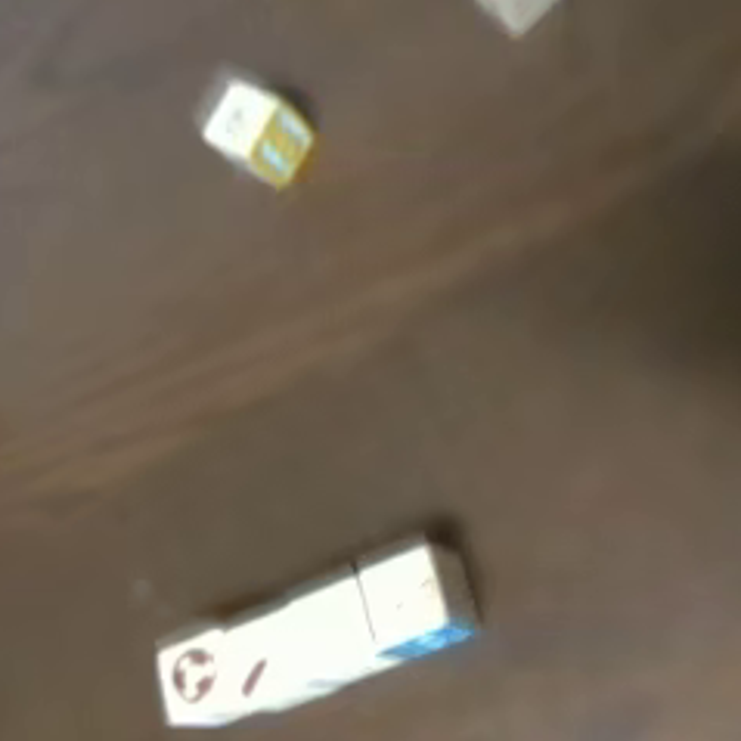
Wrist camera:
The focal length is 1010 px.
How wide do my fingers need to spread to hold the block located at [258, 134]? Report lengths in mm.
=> 44 mm
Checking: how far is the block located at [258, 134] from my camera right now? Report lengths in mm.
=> 422 mm
